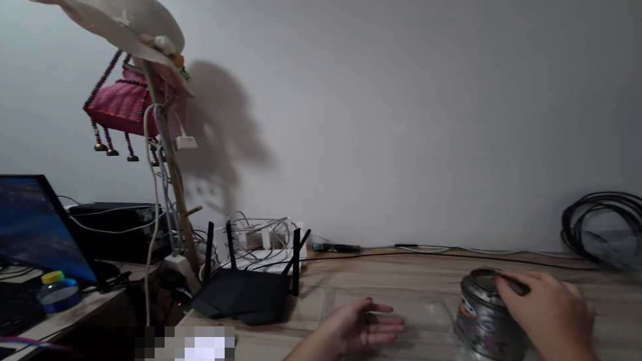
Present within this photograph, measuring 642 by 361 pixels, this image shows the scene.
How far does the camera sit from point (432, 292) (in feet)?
1.723

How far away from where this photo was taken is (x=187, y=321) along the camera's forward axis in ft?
1.346

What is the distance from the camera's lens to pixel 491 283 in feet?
1.214

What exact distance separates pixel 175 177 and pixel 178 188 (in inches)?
1.80

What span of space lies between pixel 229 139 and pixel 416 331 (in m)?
0.806

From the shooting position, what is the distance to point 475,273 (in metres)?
0.402

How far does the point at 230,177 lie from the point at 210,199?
0.469ft

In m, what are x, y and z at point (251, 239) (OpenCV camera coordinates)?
(-0.256, 0.281, 0.725)

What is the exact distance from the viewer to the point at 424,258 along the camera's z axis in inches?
27.34

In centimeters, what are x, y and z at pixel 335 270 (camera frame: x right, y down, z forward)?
(3.7, 34.9, 61.0)

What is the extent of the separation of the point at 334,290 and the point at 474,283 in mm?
298

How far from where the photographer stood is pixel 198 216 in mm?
754

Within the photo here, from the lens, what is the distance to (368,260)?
0.668 metres

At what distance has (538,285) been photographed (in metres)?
0.322

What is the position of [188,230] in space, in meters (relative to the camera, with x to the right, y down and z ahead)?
(-0.434, 0.215, 0.628)

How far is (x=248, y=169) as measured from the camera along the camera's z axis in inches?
28.54
